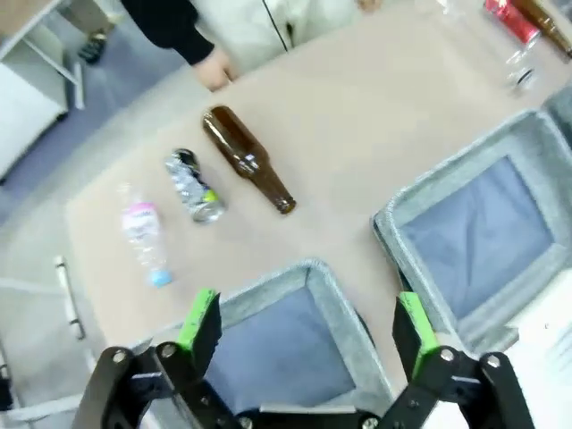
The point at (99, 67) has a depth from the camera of 1893 millimetres.
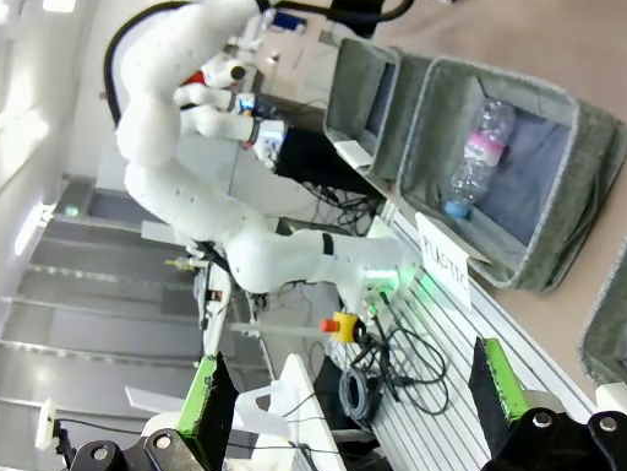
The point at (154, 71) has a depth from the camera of 680 millimetres.
